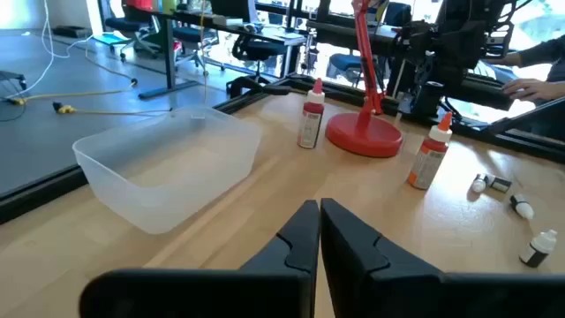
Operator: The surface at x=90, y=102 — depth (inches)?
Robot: I'd estimate 99.9in.
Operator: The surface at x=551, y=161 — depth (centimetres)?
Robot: Its depth is about 60.7cm.
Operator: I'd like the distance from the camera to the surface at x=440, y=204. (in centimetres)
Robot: The surface at x=440, y=204 sits about 41.1cm away.
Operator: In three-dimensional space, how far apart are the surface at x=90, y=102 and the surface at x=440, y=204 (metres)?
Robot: Around 2.957m.
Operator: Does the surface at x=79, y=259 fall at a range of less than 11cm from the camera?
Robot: nope
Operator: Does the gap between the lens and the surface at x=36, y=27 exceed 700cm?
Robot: nope
